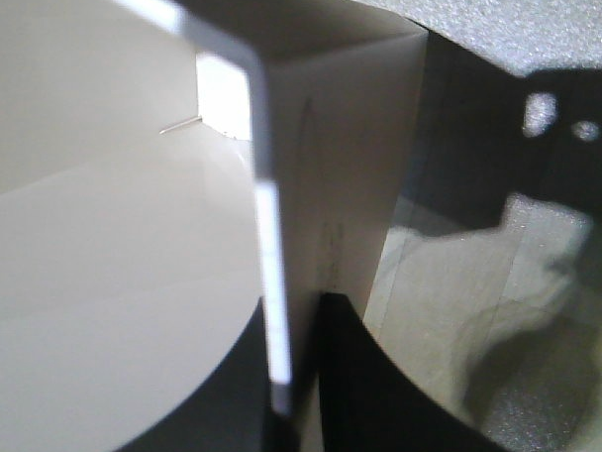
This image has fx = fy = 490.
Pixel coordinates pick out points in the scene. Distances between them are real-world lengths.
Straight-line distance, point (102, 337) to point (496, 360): 56.1 cm.
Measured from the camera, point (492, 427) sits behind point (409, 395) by 54.7 cm.
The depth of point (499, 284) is 62.8 cm.
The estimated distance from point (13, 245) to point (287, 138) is 30.7 cm.
